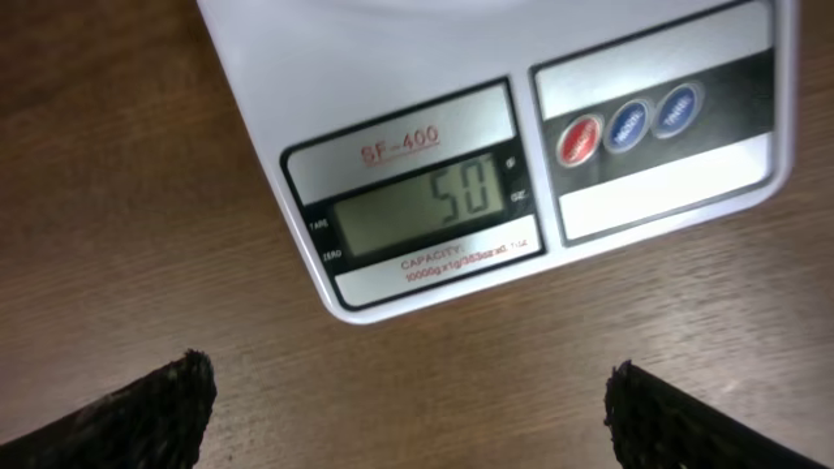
(1) Estimate the left/right move needed to align the gripper with the scale at <497, 137>. Use centimeters. Roughly is fine.
Solution: 2 centimetres right
(2) If we only count the gripper's forward direction, how far is the scale at <497, 137> from the fingertips in centimeters? Roughly is fine.
Solution: 5 centimetres
